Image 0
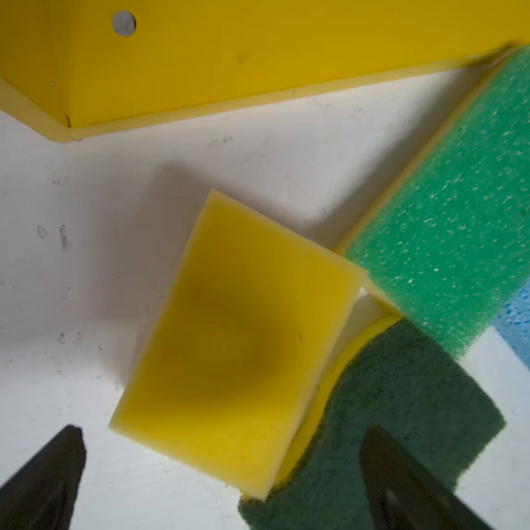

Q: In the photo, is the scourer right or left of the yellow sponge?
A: right
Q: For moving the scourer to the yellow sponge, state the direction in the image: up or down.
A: down
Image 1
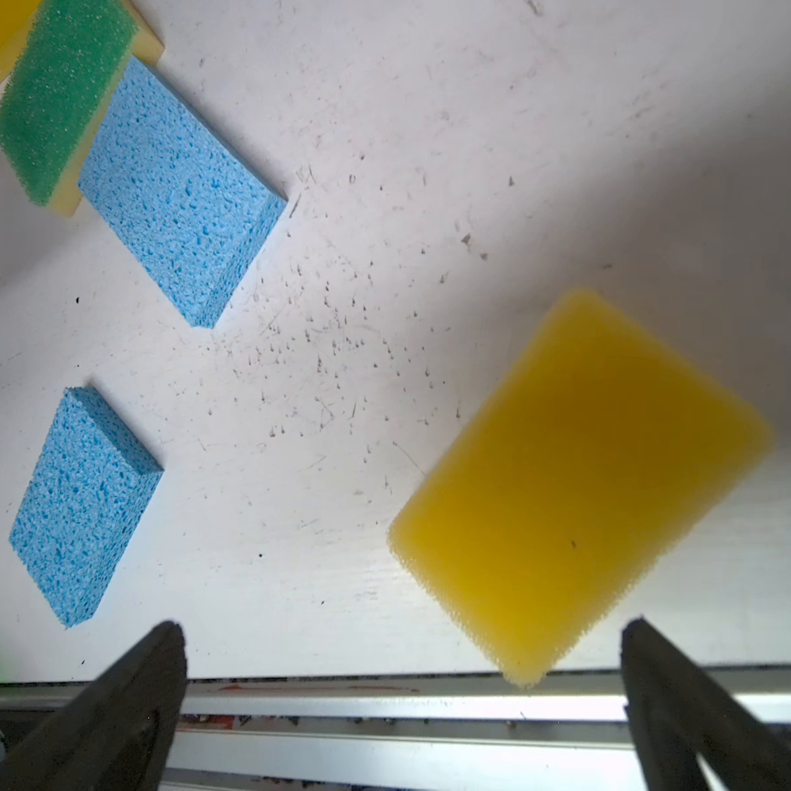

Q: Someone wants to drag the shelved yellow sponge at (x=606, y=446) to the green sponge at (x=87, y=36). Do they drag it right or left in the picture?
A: left
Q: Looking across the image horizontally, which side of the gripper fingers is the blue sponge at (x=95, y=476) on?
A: left
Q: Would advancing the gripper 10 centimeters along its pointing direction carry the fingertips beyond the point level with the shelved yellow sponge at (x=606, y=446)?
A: yep
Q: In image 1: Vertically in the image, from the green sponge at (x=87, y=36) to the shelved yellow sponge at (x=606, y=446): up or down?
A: down
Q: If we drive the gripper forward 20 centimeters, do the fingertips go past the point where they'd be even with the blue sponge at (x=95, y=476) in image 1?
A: yep
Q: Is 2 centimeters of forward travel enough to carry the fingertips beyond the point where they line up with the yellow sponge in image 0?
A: nope
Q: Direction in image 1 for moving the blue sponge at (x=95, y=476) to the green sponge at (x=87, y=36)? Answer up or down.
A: up
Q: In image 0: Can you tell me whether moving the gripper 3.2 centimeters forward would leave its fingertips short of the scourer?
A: yep
